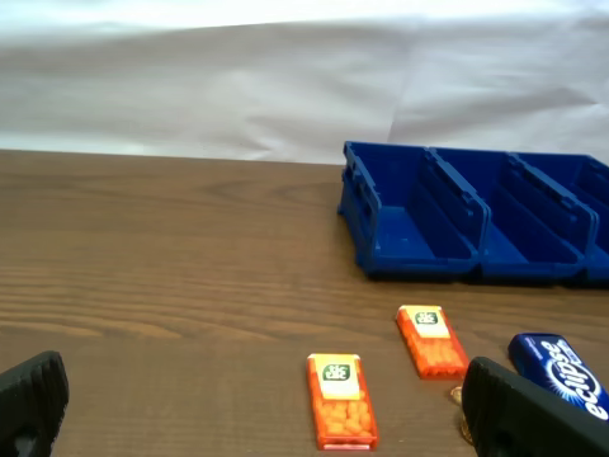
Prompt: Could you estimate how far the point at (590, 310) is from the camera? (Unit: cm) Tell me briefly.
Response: The z-distance from the camera to the point at (590, 310) is 40.9 centimeters.

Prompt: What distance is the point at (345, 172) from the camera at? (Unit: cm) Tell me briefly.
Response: The camera is separated from the point at (345, 172) by 46.9 centimeters.

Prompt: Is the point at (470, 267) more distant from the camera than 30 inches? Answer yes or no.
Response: No.

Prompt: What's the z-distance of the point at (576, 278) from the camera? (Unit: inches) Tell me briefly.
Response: The point at (576, 278) is at a depth of 16.4 inches.

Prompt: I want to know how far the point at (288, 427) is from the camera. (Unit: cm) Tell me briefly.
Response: Seen from the camera, the point at (288, 427) lies at a depth of 26.4 centimeters.

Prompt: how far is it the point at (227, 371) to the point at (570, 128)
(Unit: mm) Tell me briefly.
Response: Between the point at (227, 371) and the point at (570, 128), the distance is 621 millimeters.

